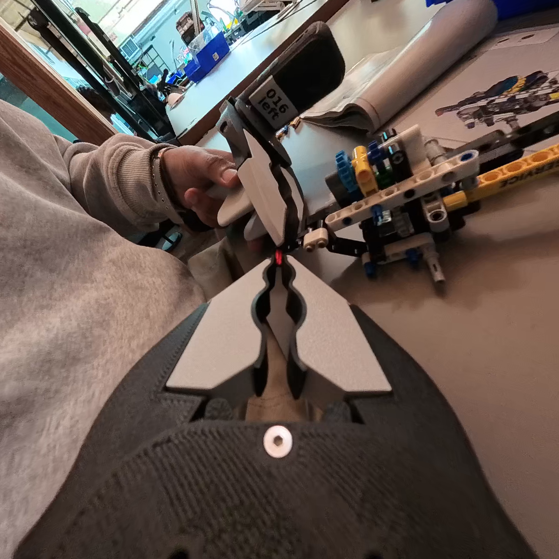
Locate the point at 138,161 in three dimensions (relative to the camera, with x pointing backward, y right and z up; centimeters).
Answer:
(-25.7, -15.5, 12.9)

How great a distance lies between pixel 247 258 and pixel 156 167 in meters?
0.138

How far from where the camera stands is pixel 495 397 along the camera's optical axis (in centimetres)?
9.0

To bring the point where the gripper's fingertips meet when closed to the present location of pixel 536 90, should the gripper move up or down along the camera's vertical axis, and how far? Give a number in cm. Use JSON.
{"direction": "up", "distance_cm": 10.8}

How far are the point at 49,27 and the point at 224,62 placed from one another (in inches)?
39.29

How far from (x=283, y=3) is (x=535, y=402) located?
1521 mm

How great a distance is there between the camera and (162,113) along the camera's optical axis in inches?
70.72

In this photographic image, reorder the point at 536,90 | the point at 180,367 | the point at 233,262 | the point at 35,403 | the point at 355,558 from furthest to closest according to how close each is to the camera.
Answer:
the point at 233,262 > the point at 536,90 > the point at 35,403 > the point at 180,367 > the point at 355,558

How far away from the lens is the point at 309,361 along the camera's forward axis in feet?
0.235

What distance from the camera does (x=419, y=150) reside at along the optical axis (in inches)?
4.30

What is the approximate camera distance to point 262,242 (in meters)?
0.223

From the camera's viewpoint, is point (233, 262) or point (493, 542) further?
point (233, 262)

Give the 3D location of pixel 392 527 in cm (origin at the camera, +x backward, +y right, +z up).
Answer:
(-3.9, 1.9, -4.2)

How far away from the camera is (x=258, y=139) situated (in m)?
0.201

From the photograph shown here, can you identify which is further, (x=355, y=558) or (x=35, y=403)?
(x=35, y=403)

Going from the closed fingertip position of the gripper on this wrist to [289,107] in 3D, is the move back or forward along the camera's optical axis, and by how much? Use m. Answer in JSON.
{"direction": "forward", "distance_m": 0.068}

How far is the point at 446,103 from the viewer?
0.624ft

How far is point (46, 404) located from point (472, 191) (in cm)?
24.3

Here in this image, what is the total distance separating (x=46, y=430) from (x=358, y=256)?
19.8 centimetres

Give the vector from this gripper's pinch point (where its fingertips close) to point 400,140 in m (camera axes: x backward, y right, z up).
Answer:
(0.044, 0.056, 0.050)

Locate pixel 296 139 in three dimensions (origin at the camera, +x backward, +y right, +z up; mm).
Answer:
(-318, 23, 190)

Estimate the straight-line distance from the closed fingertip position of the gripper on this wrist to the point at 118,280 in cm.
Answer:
16.0

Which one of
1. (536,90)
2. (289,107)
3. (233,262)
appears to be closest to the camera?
(536,90)

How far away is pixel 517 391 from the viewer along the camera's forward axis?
0.289 feet

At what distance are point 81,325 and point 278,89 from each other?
0.250 metres

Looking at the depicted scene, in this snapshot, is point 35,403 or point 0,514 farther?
point 35,403

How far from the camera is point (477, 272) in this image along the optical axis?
117mm
